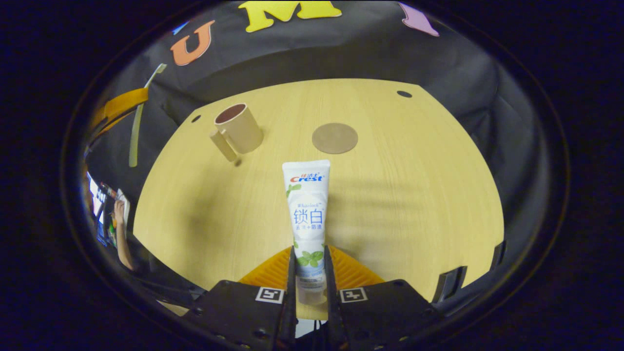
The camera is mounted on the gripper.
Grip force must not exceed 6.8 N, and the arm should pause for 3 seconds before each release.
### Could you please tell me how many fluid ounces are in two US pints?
Two US pints equal 32 US fluid ounces.

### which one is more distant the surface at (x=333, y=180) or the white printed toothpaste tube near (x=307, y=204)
The surface at (x=333, y=180) is farther.

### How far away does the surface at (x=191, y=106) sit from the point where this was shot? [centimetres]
Its depth is about 53 cm.

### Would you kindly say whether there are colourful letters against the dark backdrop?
Yes, there are.

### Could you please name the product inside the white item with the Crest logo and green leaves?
Toothpaste

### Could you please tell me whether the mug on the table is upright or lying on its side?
Upright

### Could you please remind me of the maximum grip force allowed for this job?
The maximum grip force allowed is 6.8 N.

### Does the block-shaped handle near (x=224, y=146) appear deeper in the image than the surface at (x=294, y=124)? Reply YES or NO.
NO

